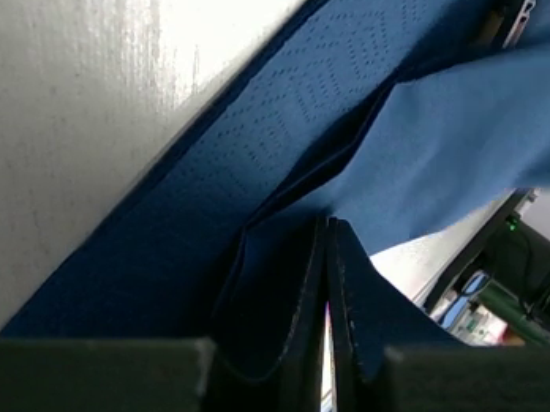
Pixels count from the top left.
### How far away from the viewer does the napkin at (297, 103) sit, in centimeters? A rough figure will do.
I'd say 10cm.

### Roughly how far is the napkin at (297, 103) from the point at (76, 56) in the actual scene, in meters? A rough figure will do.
approx 0.04m

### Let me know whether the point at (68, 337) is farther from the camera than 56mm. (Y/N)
Y

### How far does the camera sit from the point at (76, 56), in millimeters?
About 67mm from the camera.

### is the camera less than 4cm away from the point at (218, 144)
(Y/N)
N

